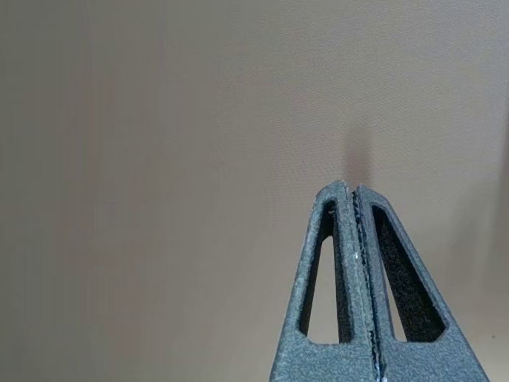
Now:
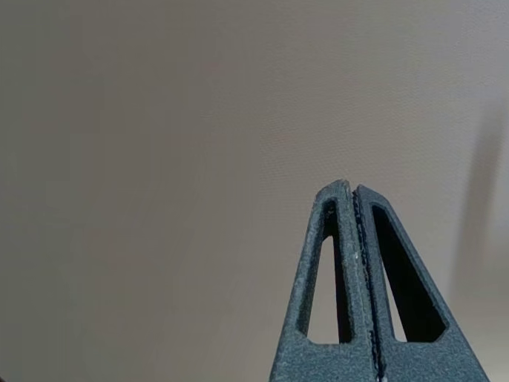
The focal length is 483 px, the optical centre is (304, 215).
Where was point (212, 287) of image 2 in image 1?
[115, 294]
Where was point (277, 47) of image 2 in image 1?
[131, 66]
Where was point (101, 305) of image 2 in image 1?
[10, 311]
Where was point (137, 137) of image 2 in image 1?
[14, 151]
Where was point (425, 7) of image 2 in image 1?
[269, 28]
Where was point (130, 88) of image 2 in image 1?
out of view
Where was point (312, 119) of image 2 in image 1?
[180, 134]
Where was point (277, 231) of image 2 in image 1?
[167, 241]
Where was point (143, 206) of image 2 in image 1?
[32, 217]
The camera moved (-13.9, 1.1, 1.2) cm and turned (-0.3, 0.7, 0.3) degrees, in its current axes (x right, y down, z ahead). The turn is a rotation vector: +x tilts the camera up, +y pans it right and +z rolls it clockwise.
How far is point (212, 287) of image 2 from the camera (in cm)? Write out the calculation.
Same point in image 1: (115, 294)
Lens distortion: small
Corrected for the turn = (115, 294) rotated by (0.3, -0.7, -0.3) degrees = (109, 293)
Shift in x = 109 - 212 = -103 px
Pixels from centre = 109 - 304 = -195 px
Depth = (focal length × move right - pixels from centre × move ahead) / shift = (483 × (-13.9) - (-195) × 1.2) / (-103) = (-6713.7 - (-234)) / (-103) = -6479.7 / (-103) = 62.9 cm
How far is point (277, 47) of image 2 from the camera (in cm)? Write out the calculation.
Same point in image 1: (131, 66)
Lens distortion: small
Corrected for the turn = (131, 66) rotated by (0.3, -0.7, -0.3) degrees = (123, 63)
Shift in x = 123 - 277 = -154 px
Pixels from centre = 123 - 304 = -181 px
Depth = (focal length × move right - pixels from centre × move ahead) / shift = (483 × (-13.9) - (-181) × 1.2) / (-154) = (-6713.7 - (-217.2)) / (-154) = -6496.5 / (-154) = 42.2 cm
